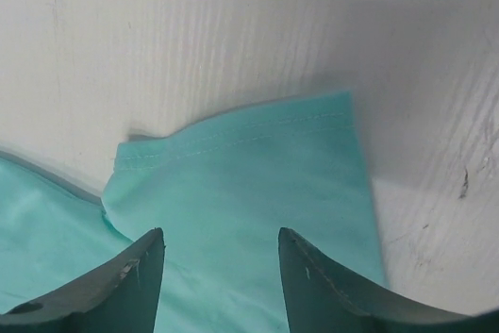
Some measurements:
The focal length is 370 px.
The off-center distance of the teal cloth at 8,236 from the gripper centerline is 18.5 centimeters to the left.
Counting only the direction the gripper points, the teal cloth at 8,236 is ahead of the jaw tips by 9.1 centimeters.
